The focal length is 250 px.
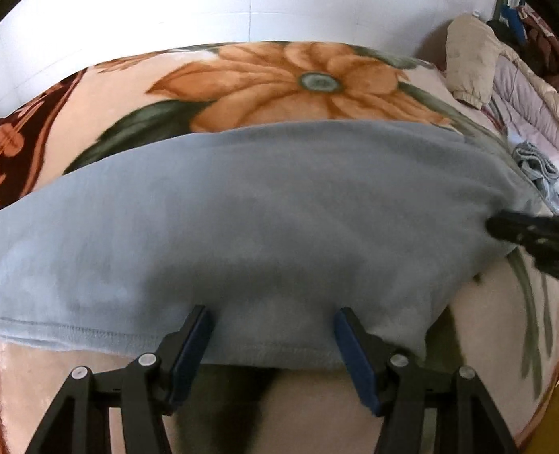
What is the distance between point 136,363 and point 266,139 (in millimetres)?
185

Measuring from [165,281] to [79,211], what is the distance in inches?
4.14

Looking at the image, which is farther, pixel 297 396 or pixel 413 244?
pixel 413 244

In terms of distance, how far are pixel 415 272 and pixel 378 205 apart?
5.2cm

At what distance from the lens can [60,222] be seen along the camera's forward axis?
136 mm

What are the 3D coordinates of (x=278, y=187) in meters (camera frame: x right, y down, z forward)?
(0.000, -0.026, 0.160)

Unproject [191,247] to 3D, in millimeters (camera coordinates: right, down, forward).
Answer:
(-48, 10, 127)

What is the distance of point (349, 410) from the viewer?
0.296 ft

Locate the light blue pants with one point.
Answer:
(241, 222)

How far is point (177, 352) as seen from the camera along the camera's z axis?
0.241ft

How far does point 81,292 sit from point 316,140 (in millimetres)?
211

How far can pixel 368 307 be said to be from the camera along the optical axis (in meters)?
0.114

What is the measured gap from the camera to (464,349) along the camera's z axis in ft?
0.354

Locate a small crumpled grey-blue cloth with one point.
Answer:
(534,166)

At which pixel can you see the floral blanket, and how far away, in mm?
(294,78), 343 mm

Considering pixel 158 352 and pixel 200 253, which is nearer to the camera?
pixel 158 352

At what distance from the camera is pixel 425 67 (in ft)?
1.620

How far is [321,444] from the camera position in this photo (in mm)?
79

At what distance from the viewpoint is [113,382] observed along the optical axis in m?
0.057

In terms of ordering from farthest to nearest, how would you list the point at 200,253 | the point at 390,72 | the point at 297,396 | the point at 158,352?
1. the point at 390,72
2. the point at 200,253
3. the point at 297,396
4. the point at 158,352
